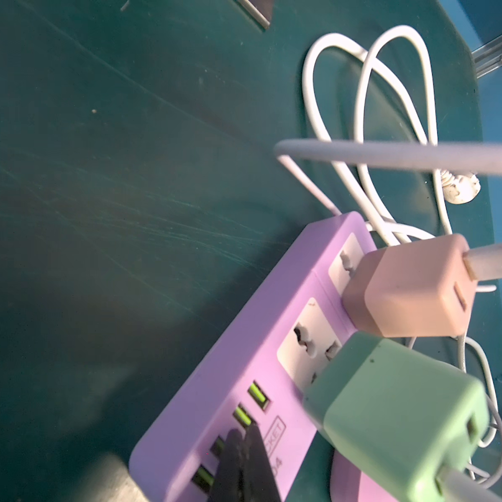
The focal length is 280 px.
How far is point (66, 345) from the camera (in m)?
0.094
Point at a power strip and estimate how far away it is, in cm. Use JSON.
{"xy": [291, 326], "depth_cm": 11.9}
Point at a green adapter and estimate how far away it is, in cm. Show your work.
Location: (397, 408)
Edges: (360, 469), (430, 357)
Size in pixels = √((430 - 360)² + (469 - 357)²) = 132 px
Physical size ≈ 4.4 cm
Distance from the camera = focal length · physical size / size in pixels = 280 · 4.4 / 132 = 9.3 cm
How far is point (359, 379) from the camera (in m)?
0.107
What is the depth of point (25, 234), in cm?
9.0
